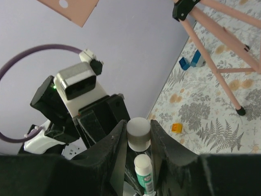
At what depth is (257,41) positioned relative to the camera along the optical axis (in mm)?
506

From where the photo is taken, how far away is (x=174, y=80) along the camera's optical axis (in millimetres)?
819

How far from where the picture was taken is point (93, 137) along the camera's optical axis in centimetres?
22.8

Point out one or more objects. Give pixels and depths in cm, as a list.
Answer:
- short pale cap (138, 135): 13.1 cm

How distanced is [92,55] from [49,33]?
2.023 feet

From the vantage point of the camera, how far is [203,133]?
0.543 metres

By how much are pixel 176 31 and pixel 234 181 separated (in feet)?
3.252

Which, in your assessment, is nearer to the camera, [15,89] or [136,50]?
[15,89]

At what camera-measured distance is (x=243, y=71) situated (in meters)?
0.437

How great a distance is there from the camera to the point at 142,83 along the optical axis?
0.934 m

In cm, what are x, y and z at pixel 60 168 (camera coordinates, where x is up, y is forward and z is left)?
(-1.3, 3.2, 1.3)

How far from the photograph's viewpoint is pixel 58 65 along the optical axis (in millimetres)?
790

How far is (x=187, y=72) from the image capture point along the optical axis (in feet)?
2.468

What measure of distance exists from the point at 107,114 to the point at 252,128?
37.8cm

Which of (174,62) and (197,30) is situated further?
(174,62)

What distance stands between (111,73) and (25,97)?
1.284 feet

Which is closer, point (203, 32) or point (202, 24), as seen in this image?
point (202, 24)

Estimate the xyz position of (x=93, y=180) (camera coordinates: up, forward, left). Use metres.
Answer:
(-0.023, 0.049, 0.010)
